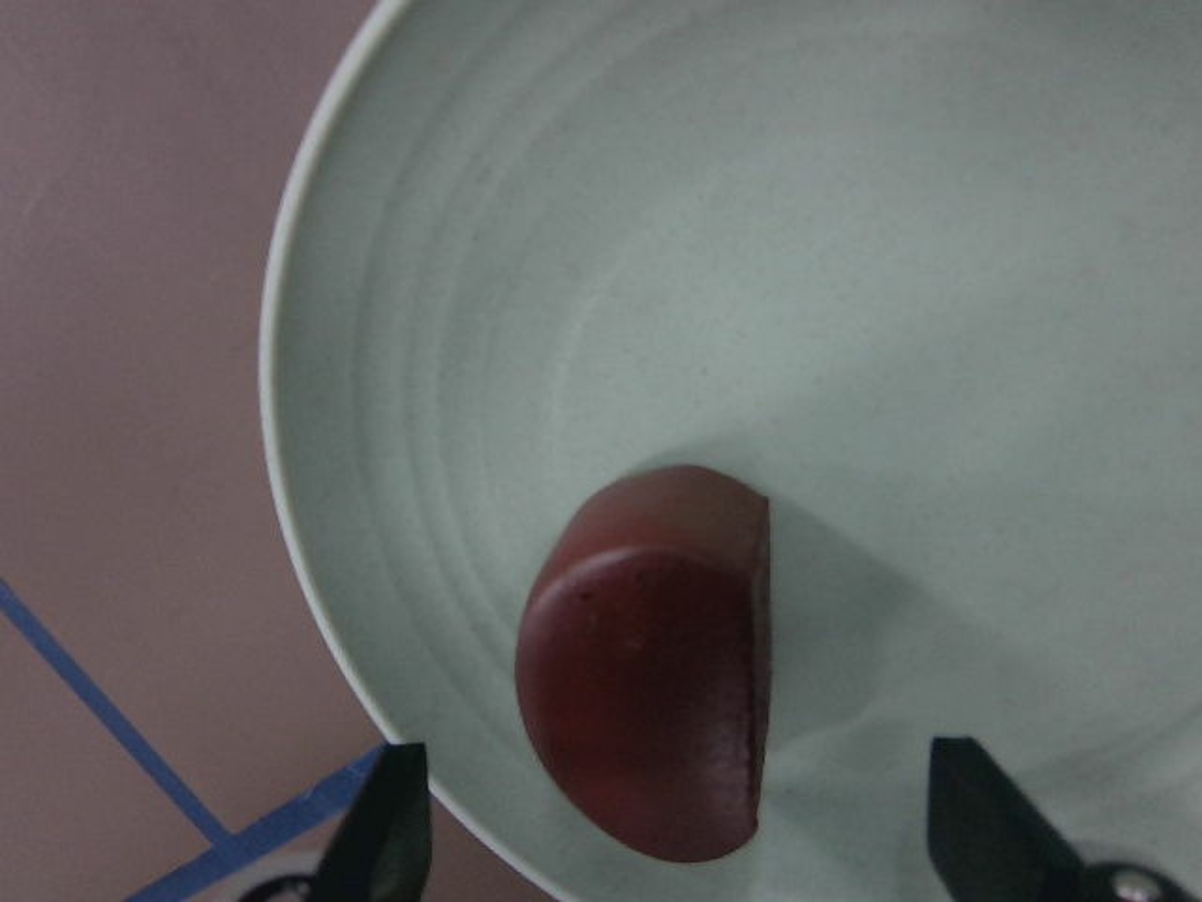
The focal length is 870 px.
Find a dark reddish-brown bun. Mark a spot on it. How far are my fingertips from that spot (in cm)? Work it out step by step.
Where the fingertips would meet: at (673, 766), depth ≈ 16.0 cm
Dark reddish-brown bun: at (660, 660), depth ≈ 12.9 cm
Ahead = object depth - fingertip depth = 12.9 - 16.0 = -3.1 cm
Right of the fingertips ≈ -0.4 cm
Down from the fingertips ≈ -2.7 cm
Distance = √(ahead² + right² + down²) = √((-3.1)² + (-0.4)² + (-2.7)²) = 4.1 cm
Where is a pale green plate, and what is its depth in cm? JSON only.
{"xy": [846, 284], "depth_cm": 13.7}
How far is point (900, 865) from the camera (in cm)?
16.7
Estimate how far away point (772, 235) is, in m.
0.137
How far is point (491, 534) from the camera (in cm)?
17.2
